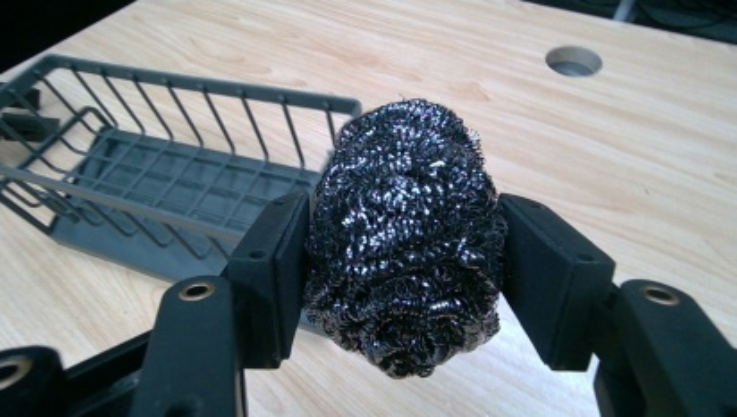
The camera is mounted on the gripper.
Input: The spot at pixel [61, 158]: more than 0.15 m from the lens or not? Yes or no?
Output: Yes
Input: I'd like the distance from the camera to the spot at pixel [372, 224]. Answer in m. No need to be exact. Number only.
Output: 0.08
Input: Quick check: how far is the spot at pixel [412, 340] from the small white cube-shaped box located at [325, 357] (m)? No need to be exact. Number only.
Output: Not visible
Input: Locate the steel wool scourer with one point.
Output: [405, 231]
